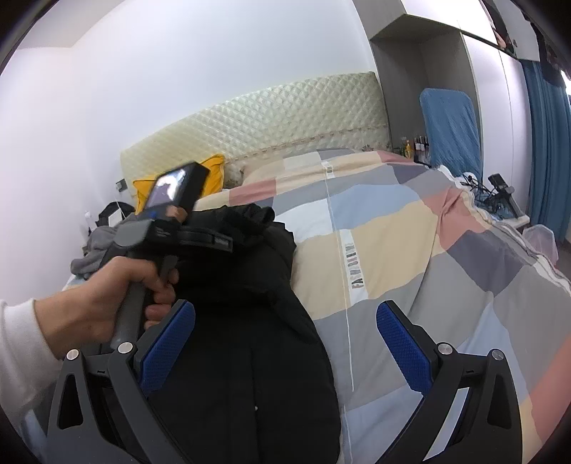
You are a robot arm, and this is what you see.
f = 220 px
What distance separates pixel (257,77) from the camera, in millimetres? About 1014 millimetres.
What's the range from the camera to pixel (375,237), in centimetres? That's 43.3 centimetres.
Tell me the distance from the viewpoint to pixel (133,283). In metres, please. Roughly 0.161 metres.
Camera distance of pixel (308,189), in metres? 0.716 metres.
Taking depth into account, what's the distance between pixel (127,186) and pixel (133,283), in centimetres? That's roughly 150.3 centimetres.
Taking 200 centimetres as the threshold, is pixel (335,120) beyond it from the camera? No.
